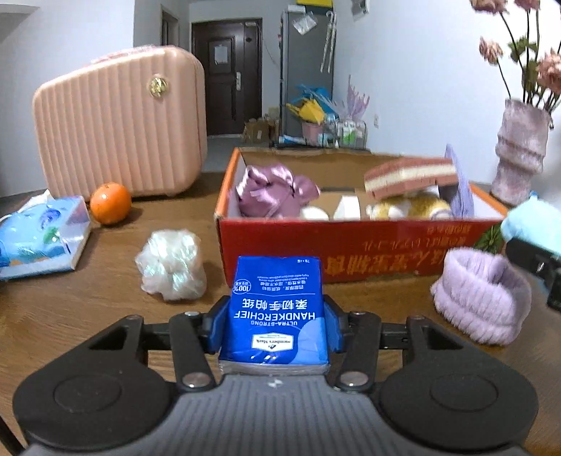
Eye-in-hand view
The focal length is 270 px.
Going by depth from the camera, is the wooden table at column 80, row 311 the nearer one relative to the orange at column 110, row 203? Yep
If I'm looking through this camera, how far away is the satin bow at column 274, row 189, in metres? 0.261 m
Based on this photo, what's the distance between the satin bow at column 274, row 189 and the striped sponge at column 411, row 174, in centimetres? 14.0 cm
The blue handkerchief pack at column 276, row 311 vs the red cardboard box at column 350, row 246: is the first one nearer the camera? Yep
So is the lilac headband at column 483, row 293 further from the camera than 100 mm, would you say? Yep
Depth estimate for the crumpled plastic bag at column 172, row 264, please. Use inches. 7.9 in
